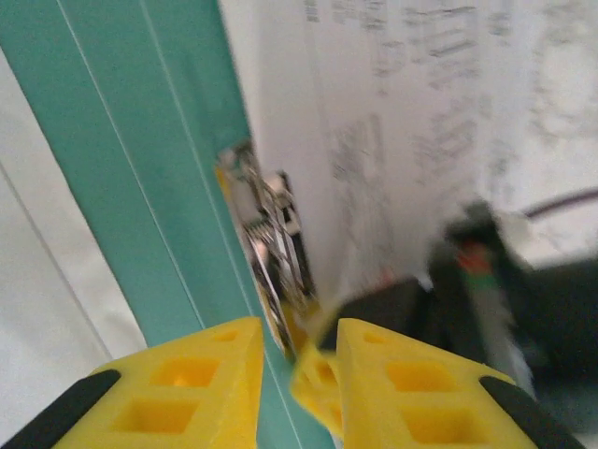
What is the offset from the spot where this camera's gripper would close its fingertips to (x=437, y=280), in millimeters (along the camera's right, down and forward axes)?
(40, -13, 11)

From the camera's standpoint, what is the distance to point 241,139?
13.0cm

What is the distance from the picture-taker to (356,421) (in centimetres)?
7.3

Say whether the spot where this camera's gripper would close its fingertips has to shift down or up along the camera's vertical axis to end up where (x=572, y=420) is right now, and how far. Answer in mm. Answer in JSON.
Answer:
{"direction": "down", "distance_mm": 27}

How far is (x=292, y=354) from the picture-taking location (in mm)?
165

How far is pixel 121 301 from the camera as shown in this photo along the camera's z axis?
115 mm

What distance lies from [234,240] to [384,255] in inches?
3.56

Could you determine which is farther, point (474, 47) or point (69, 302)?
point (474, 47)

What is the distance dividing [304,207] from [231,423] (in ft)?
0.32

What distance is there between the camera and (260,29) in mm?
126

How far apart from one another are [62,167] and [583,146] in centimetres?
42.7

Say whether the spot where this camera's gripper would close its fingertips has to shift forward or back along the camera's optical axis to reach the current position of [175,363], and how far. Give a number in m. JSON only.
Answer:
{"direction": "back", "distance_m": 0.025}

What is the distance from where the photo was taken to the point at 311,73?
0.14 meters

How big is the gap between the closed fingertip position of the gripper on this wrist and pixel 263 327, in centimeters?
6.2

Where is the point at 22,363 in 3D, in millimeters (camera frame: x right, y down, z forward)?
(-78, 40, 102)

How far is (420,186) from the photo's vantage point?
20.1cm

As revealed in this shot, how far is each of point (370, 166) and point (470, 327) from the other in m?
0.09

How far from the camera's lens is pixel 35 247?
9.9 cm

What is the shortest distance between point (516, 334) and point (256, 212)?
0.09 m

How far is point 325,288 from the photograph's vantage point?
16.8cm

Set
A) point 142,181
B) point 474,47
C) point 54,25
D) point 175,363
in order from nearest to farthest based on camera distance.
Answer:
point 175,363 < point 54,25 < point 142,181 < point 474,47

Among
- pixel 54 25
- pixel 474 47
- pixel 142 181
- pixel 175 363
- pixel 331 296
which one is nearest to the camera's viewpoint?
pixel 175 363

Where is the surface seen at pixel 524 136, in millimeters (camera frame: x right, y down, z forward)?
(168, -64, 269)

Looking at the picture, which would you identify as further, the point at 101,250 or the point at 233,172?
the point at 233,172

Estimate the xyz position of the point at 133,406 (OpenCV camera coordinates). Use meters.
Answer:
(-0.026, 0.029, 0.057)

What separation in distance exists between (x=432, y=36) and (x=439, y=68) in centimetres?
1.7

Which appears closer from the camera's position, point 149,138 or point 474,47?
point 149,138
